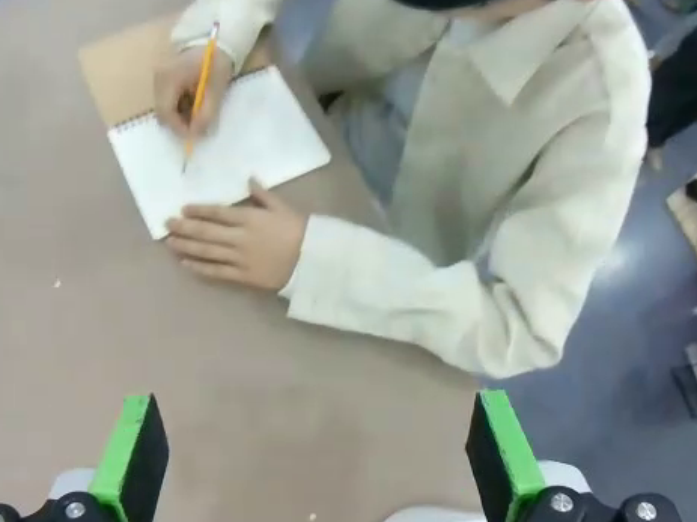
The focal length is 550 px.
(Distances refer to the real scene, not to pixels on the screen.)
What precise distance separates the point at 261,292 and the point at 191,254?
3.07 inches

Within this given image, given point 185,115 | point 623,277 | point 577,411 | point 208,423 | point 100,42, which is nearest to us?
point 208,423

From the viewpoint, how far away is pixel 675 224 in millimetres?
1862

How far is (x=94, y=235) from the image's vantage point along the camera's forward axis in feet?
1.707

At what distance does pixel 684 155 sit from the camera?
2005 millimetres

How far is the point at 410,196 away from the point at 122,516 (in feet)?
2.035

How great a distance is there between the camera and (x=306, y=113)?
0.614m

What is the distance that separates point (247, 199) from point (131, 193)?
12.4cm

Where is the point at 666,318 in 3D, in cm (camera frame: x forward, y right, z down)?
(171.1, 112.5, 19.7)

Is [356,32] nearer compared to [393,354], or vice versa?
[393,354]

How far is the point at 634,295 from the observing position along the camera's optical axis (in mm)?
1712

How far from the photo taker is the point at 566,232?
481 mm

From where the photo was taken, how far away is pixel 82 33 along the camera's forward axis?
59.4 cm

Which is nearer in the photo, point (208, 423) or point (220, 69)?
point (208, 423)

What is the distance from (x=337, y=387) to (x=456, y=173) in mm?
274

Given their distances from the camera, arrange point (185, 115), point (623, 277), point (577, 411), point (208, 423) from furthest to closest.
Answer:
point (623, 277) > point (577, 411) > point (185, 115) > point (208, 423)

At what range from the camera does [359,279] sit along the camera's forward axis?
50.2 centimetres

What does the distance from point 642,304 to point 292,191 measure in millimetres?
1572

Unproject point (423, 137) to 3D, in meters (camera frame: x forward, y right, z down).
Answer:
(0.611, 0.085, -0.141)

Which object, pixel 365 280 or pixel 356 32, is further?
pixel 356 32

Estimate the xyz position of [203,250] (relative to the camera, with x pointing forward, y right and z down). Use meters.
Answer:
(0.511, -0.138, -0.010)

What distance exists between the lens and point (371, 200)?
59.8cm

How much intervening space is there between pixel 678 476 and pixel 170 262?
1783mm
